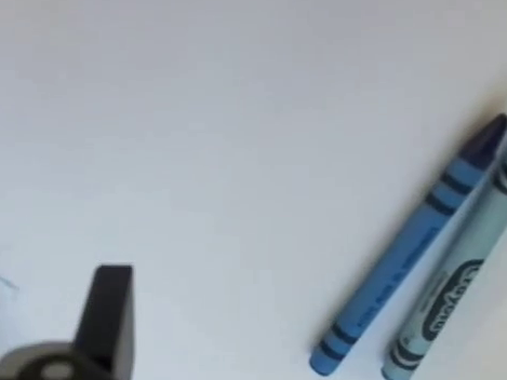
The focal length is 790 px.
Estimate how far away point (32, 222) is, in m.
0.18
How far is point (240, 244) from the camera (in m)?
0.20
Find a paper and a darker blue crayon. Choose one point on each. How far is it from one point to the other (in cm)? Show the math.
Paper: at (167, 80), depth ~ 16.6 cm
Darker blue crayon: at (469, 166), depth ~ 18.9 cm
Difference in the image plane ~ 7.3 cm
Depth difference = 18.9 - 16.6 = 2.3 cm
Total distance = sqrt(difference in the image plane**2 + depth difference**2) = sqrt(7.3**2 + 2.3**2) = 7.7 cm
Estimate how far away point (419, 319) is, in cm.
21.7
